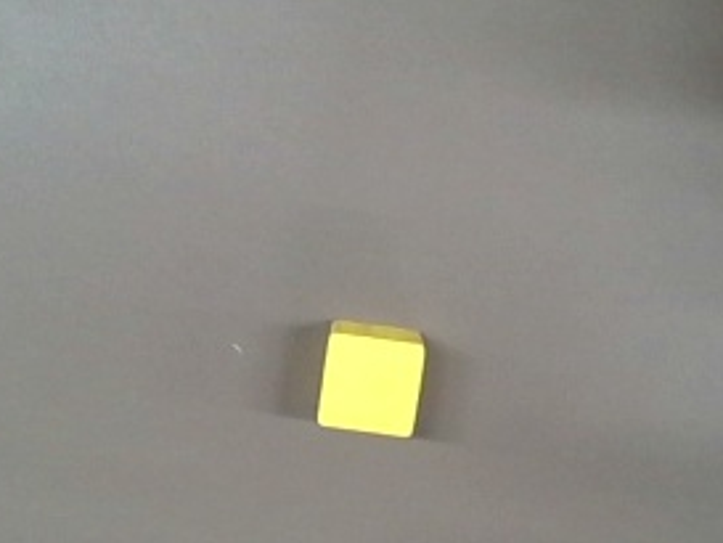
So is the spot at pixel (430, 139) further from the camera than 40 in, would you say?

no

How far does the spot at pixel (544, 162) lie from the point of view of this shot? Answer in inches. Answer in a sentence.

It's 22.0 in away.

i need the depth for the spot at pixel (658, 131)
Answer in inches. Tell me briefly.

Somewhere near 21.9 in.

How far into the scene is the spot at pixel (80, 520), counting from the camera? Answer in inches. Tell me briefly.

Depth: 22.9 in.

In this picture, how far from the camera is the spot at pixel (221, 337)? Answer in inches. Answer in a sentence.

I'd estimate 22.4 in.

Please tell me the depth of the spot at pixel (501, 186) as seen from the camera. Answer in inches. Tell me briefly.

22.0 in, roughly.

